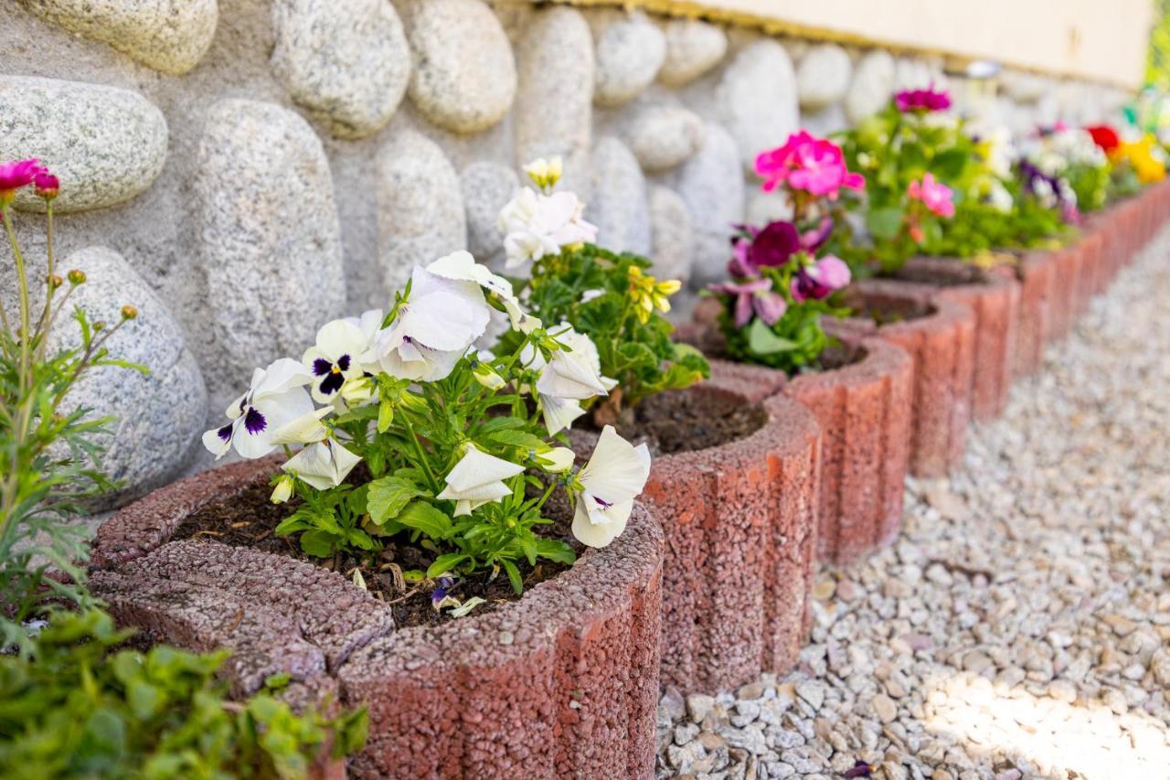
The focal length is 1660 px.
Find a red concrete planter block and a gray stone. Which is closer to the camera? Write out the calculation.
Red concrete planter block: at (419, 675), depth ≈ 88.5 cm
Gray stone: at (264, 233), depth ≈ 117.6 cm
Depths: 88.5 < 117.6
Closer: red concrete planter block
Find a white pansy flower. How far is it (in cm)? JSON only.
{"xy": [430, 328], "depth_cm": 96.7}
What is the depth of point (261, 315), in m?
1.193
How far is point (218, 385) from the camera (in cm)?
120.8
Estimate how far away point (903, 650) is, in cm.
130.7
